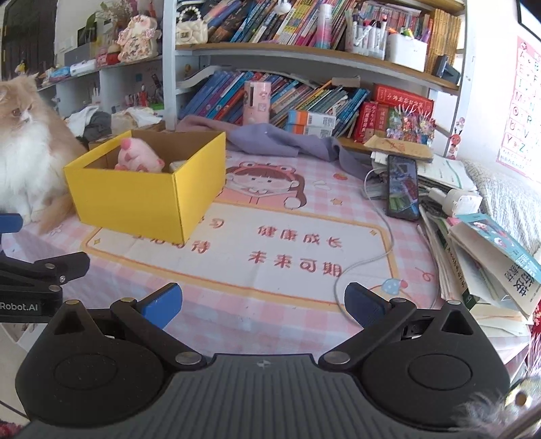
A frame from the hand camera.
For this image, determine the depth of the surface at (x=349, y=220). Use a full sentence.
The distance between the lens and the surface at (x=349, y=220) is 45.8 centimetres.

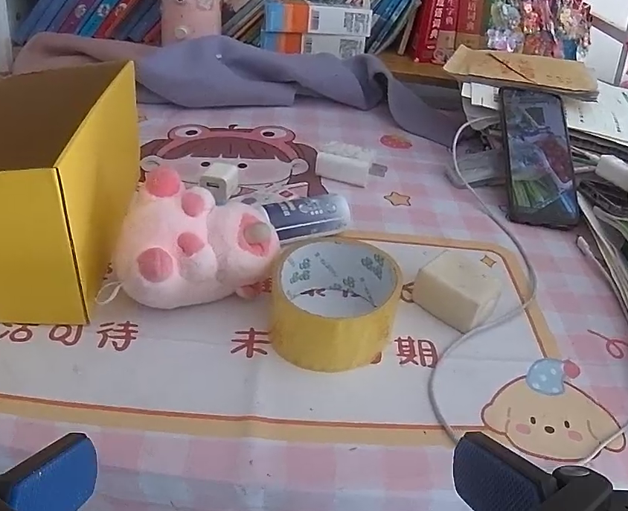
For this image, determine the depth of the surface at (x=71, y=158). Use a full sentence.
The distance between the lens and the surface at (x=71, y=158) is 30.3 centimetres.

